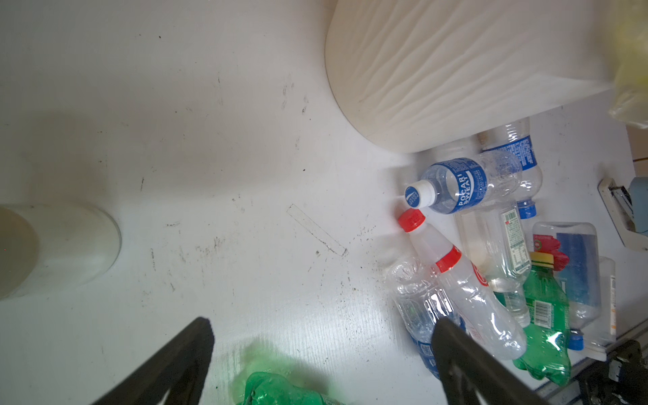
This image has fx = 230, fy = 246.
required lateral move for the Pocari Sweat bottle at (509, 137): Right
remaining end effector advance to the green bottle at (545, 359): 11.8 centimeters
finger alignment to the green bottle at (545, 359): Right 29.9 centimeters and down 22.5 centimeters
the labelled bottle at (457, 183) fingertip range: 23.7 centimeters
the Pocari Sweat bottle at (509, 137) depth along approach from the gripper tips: 25.9 centimeters
